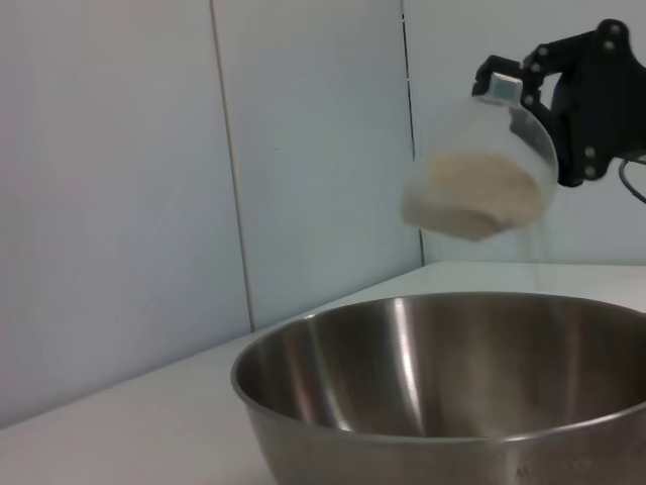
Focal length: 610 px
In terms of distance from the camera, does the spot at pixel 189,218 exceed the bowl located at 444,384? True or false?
true
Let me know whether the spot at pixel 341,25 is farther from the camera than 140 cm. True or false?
false
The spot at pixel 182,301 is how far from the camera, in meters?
0.642 m
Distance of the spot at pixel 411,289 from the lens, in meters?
0.810 m
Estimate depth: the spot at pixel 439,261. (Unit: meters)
0.969 m
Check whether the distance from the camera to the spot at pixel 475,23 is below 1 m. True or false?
true
